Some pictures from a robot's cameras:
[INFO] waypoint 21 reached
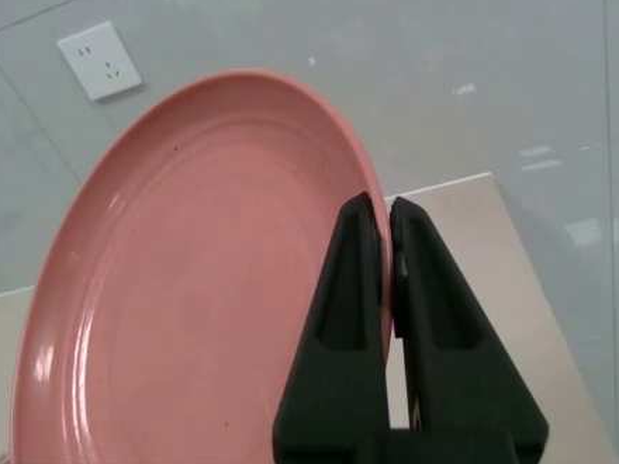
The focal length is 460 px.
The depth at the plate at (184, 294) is 162 millimeters.
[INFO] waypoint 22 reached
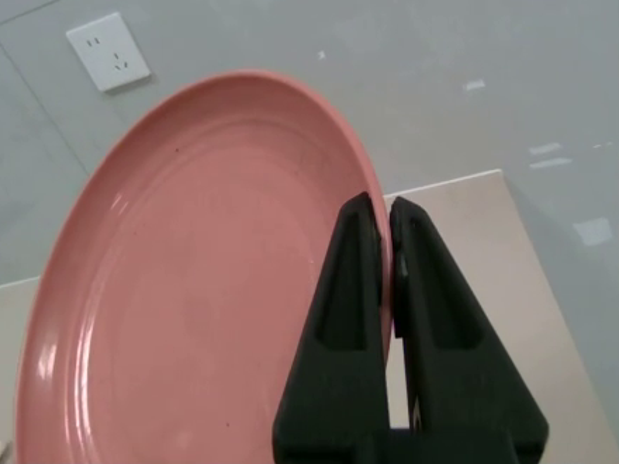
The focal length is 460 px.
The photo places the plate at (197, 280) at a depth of 167 millimeters.
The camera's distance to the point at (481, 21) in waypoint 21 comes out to 492 millimeters.
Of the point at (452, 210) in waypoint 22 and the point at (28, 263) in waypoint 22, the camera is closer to the point at (452, 210) in waypoint 22.
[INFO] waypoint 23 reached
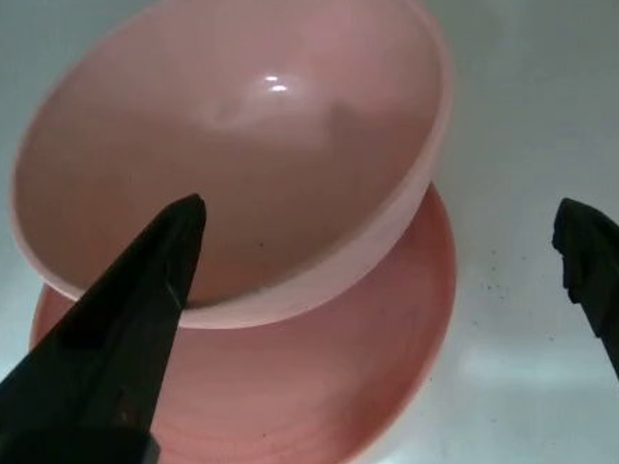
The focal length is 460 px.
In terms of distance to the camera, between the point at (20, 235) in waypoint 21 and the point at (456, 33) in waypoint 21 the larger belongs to the point at (20, 235) in waypoint 21.
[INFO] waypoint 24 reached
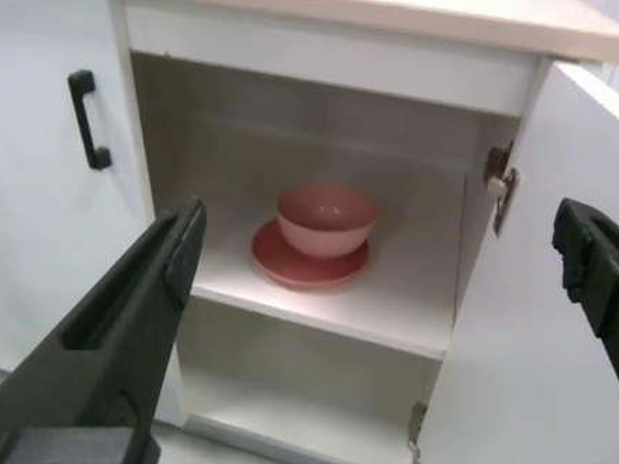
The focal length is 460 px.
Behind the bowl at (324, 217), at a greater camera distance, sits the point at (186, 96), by 259 millimeters.
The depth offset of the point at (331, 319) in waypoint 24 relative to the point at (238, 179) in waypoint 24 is -237 millimeters.
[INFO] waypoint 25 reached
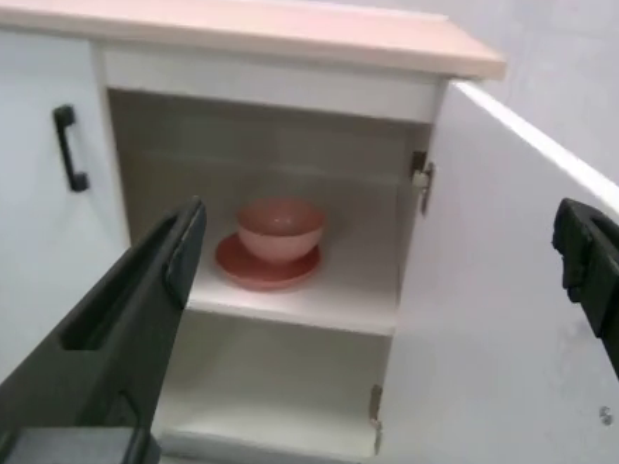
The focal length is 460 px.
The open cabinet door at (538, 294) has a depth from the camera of 248 millimeters.
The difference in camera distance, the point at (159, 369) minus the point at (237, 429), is -695 millimeters.
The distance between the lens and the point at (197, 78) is 478 millimeters.
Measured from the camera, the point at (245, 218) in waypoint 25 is 733 millimeters away.
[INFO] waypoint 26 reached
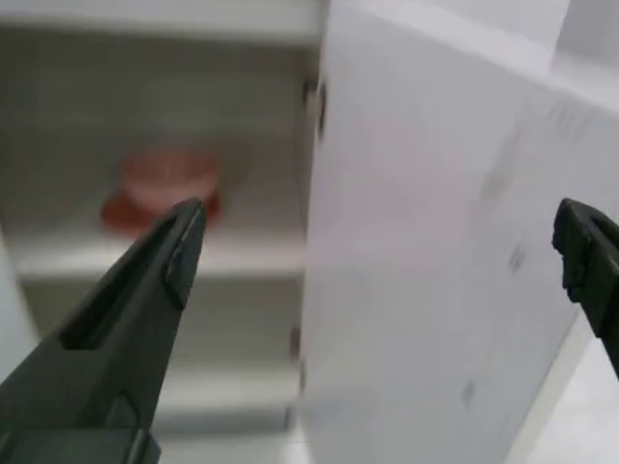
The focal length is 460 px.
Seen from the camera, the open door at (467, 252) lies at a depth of 241 millimeters.
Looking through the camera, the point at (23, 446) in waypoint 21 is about 166 millimeters away.
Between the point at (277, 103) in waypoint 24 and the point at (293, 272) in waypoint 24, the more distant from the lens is the point at (277, 103) in waypoint 24.
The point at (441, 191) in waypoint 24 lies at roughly 766 millimeters from the camera.
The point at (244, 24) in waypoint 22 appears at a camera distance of 538 millimeters.
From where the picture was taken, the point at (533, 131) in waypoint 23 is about 184 millimeters away.
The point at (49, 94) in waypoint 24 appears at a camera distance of 477 millimeters.
